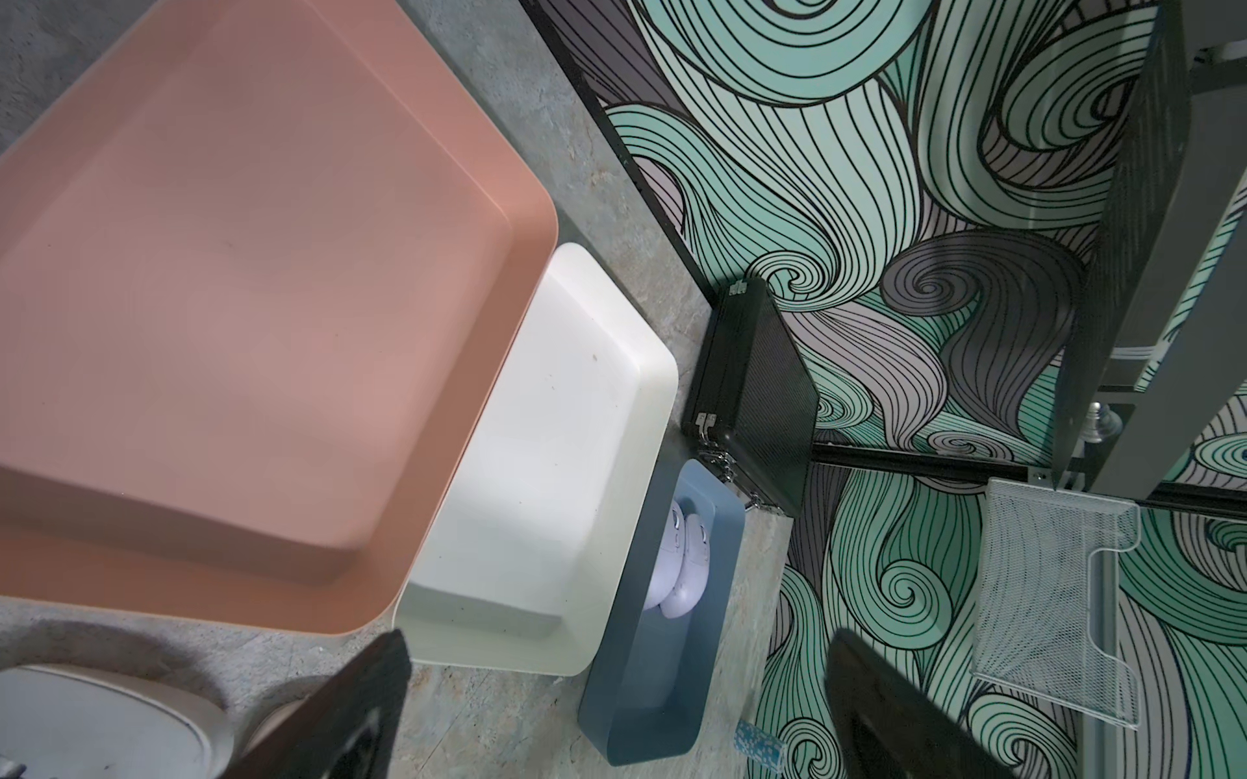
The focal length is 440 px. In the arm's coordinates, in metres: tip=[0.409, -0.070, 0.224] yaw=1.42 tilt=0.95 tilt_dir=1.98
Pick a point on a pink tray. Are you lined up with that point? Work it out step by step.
Pink tray: pixel (279, 225)
Where the gripper would land, going straight down: (311, 494)
Error right in the image ≈ -0.013 m
Error up in the image ≈ 0.130 m
Image right, in the arm's axes = (cos(yaw), sin(yaw)) = (cos(1.42), sin(1.42)) = (0.150, 0.989)
Image up, in the arm's axes = (-sin(yaw), cos(yaw)) = (-0.989, 0.150)
Move = error right × image right + error up × image up = -0.013 × (0.150, 0.989) + 0.130 × (-0.989, 0.150) = (-0.131, 0.007) m
Target = tip + move = (0.409, -0.070) + (-0.131, 0.007) = (0.278, -0.063) m
Distance to move = √((-0.131)² + 0.007²) = 0.131 m
Lined up (within 0.02 m)? 0.131 ≥ 0.02, so no
